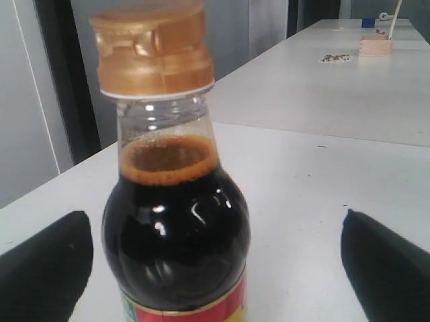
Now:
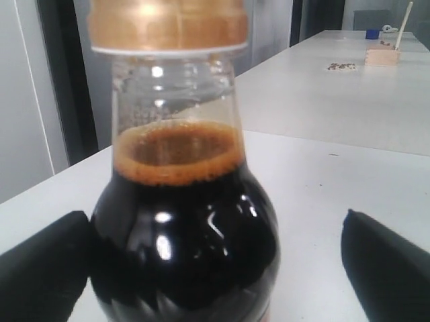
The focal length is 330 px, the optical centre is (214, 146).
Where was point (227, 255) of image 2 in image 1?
[207, 235]
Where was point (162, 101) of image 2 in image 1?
[154, 127]
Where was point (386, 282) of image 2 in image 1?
on the gripper
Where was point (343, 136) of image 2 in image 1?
[333, 128]
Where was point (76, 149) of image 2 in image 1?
[79, 145]
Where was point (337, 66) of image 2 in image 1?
[331, 58]
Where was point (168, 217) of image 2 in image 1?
[162, 207]
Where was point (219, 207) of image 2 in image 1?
[200, 200]
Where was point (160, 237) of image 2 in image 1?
[156, 222]
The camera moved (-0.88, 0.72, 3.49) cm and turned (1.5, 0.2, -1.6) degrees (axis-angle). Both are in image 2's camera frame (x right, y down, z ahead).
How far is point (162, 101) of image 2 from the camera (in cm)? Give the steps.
In image 1: (154, 127)
Lens distortion: small
Without the rotation = (154, 127) rotated by (-1.5, -0.2, 1.6) degrees = (153, 134)
Parallax in y = 134 - 101 = 33 px
Pixels from centre = 134 - 146 = -12 px
Depth = (focal length * move down - pixels from centre * move ahead) / parallax = (330 * 0.72 - (-12) * 3.49) / 33 = (237.6 - (-41.88)) / 33 = 279.48 / 33 = 8.5 cm
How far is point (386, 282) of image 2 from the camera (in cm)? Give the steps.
In image 1: it moves with the camera, so can't triangulate
Estimated depth ≈ 9.3 cm
